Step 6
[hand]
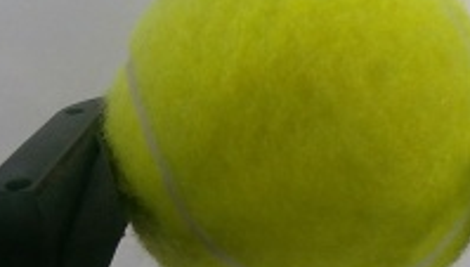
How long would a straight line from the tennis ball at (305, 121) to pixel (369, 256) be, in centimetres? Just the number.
2.8
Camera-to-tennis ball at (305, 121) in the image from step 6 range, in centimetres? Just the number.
9.0
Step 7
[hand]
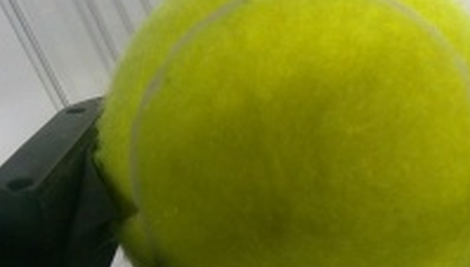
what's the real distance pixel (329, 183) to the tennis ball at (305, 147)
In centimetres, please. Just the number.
0.7
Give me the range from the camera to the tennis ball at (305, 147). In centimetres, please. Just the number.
7.4
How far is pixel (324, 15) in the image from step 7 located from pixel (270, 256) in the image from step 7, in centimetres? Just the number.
3.8
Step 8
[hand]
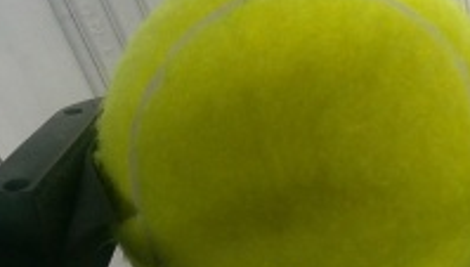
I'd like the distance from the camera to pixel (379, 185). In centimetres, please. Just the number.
7.7
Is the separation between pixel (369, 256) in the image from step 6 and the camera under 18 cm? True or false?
True
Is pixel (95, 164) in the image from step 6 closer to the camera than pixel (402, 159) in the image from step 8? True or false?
False
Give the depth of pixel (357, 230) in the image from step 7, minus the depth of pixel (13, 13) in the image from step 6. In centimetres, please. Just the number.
-11.3
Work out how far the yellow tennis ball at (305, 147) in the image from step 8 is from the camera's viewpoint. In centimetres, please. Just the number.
7.6
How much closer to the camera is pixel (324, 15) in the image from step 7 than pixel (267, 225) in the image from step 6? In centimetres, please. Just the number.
2.2
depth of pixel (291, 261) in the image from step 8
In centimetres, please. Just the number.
8.1
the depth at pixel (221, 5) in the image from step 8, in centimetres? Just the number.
7.6
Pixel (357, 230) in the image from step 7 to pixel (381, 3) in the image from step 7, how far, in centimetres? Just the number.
3.4
